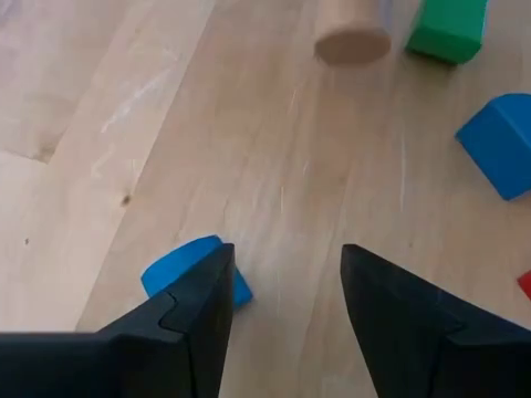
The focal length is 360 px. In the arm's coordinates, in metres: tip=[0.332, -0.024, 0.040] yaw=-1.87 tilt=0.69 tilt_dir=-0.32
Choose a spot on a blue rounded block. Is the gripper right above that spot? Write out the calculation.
Blue rounded block: pixel (517, 138)
Where the gripper would land: (276, 283)
Offset right in the picture ≈ 0.094 m
Offset up in the picture ≈ 0.052 m
Picture right, in the arm's axes = (cos(yaw), sin(yaw)) = (cos(-1.87), sin(-1.87)) = (-0.295, -0.956)
Picture up, in the arm's axes = (-sin(yaw), cos(yaw)) = (0.956, -0.295)
Move = offset right * picture right + offset up * picture up = 0.094 * (-0.295, -0.956) + 0.052 * (0.956, -0.295) = (0.022, -0.105) m
Target = tip + move = (0.332, -0.024) + (0.022, -0.105) = (0.354, -0.129) m
Length of the move = sqrt(0.022^2 + (-0.105)^2) = 0.107 m
Lined up (within 0.02 m)? 0.107 >= 0.02, so no
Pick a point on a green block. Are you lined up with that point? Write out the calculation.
Green block: pixel (447, 31)
Where the gripper would land: (276, 283)
Offset right in the picture ≈ 0.079 m
Offset up in the picture ≈ 0.108 m
Picture right, in the arm's axes = (cos(yaw), sin(yaw)) = (cos(-1.87), sin(-1.87)) = (-0.295, -0.956)
Picture up, in the arm's axes = (-sin(yaw), cos(yaw)) = (0.956, -0.295)
Move = offset right * picture right + offset up * picture up = 0.079 * (-0.295, -0.956) + 0.108 * (0.956, -0.295) = (0.080, -0.107) m
Target = tip + move = (0.332, -0.024) + (0.080, -0.107) = (0.412, -0.131) m
Length of the move = sqrt(0.080^2 + (-0.107)^2) = 0.134 m
Lined up (within 0.02 m)? 0.134 >= 0.02, so no
